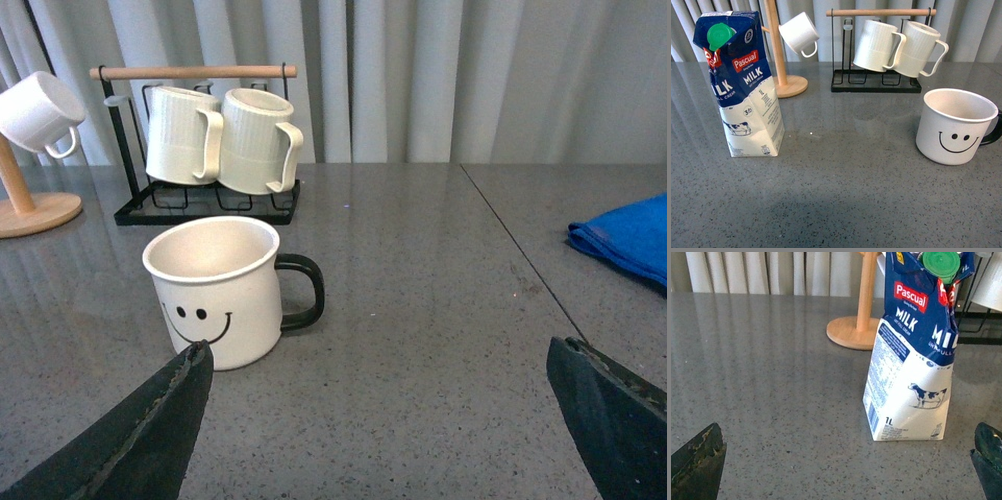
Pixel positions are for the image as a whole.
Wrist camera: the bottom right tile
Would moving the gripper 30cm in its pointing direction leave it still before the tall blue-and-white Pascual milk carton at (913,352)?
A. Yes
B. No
B.
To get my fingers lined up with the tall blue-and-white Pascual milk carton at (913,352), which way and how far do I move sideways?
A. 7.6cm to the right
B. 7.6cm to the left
A.
